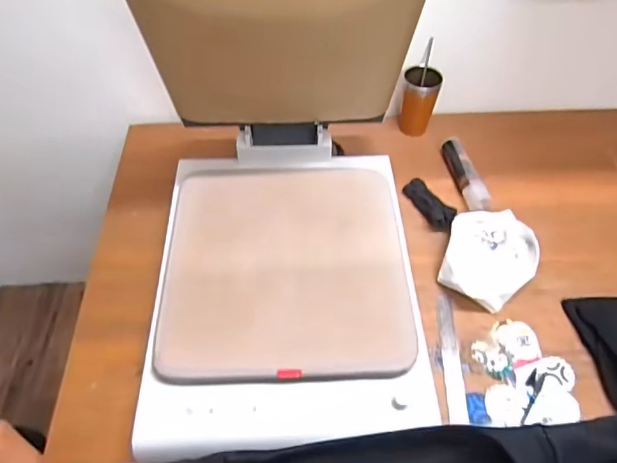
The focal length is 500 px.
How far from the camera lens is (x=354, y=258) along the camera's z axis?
0.858 meters

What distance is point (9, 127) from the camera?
190.3 centimetres

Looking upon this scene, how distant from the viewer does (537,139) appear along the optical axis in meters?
1.178

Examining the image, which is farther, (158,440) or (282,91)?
(282,91)

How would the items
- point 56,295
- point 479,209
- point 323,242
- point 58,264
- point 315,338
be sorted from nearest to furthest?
point 315,338, point 323,242, point 479,209, point 56,295, point 58,264

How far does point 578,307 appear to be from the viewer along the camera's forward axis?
874mm

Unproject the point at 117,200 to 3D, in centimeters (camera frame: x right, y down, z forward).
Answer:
(-39.0, -6.4, 102.9)

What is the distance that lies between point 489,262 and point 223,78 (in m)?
0.568

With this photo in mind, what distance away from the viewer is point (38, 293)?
1775 mm

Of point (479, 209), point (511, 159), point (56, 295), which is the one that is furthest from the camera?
point (56, 295)

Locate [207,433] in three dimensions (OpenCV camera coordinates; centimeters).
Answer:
(-13.9, 27.8, 71.7)

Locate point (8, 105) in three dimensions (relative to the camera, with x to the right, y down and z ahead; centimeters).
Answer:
(-112.7, -47.7, 186.6)

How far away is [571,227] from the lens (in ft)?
3.371

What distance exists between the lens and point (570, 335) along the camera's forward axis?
87.4 centimetres

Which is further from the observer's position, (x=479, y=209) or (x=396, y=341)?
(x=479, y=209)

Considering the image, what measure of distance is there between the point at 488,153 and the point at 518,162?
68 millimetres

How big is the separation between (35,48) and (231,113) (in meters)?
1.337

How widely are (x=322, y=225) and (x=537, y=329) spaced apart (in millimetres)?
419

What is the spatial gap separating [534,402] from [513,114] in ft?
2.340

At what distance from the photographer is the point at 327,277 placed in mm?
843

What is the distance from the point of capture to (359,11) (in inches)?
27.96

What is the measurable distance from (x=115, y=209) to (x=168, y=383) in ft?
1.385

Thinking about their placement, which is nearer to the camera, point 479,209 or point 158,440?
point 158,440
